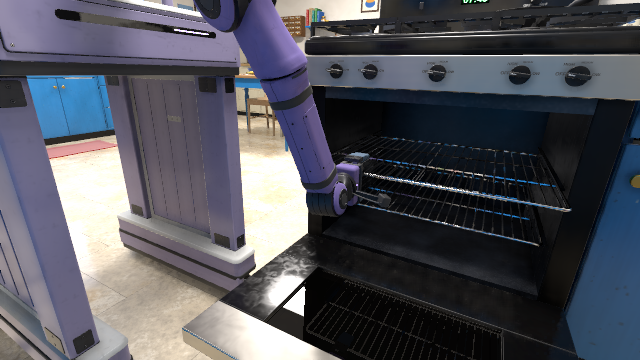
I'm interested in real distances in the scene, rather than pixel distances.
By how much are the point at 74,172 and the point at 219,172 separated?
2.220 meters

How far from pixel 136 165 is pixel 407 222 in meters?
1.106

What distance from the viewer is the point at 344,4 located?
4845 mm

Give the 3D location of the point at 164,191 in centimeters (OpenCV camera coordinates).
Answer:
(-62.8, 4.6, 125.4)

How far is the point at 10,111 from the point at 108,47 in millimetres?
197

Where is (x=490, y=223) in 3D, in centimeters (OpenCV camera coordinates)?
(66.4, 16.9, 120.9)

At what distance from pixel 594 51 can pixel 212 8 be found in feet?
2.355

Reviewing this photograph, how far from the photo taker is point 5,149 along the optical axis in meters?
0.530

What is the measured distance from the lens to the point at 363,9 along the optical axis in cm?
471.9

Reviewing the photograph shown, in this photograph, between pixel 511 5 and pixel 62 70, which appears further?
pixel 511 5

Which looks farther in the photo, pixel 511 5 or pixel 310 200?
pixel 511 5

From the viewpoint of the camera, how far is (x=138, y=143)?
48.82 inches

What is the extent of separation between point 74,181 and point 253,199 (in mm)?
1418

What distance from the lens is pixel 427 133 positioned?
139.9 centimetres

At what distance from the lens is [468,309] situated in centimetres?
76.8

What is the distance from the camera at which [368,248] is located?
103.0 centimetres

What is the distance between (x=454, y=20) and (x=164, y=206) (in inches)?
47.53

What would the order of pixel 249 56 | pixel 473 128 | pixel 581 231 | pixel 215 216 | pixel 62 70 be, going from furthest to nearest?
pixel 473 128 > pixel 215 216 > pixel 581 231 > pixel 62 70 > pixel 249 56

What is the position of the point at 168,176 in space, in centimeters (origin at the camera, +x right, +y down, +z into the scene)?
(-59.2, -1.4, 121.2)

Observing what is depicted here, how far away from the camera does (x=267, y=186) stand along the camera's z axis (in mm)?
2302

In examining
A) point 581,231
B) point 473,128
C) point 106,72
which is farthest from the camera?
point 473,128

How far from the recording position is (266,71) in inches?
18.97
